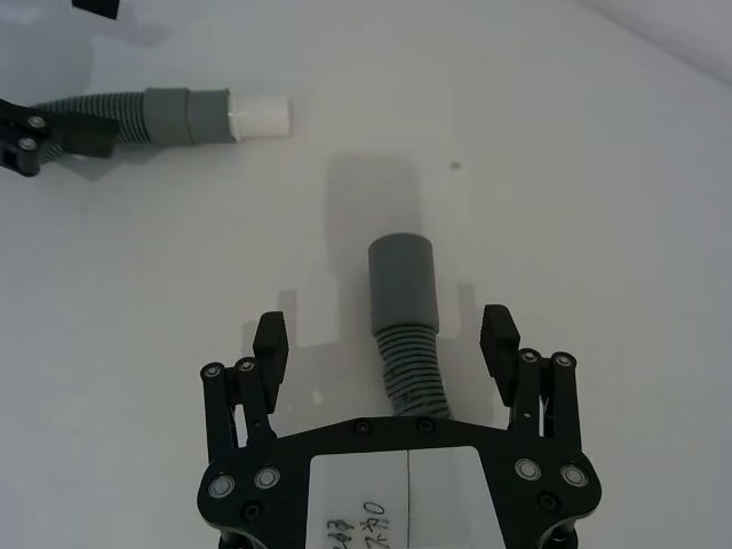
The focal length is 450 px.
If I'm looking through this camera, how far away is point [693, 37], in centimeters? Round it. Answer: 23
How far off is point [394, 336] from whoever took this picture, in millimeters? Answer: 145
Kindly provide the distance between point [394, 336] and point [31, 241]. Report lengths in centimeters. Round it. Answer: 16
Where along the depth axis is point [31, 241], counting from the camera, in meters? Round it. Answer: 0.18
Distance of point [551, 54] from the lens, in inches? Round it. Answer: 9
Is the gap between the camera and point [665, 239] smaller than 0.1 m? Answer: no
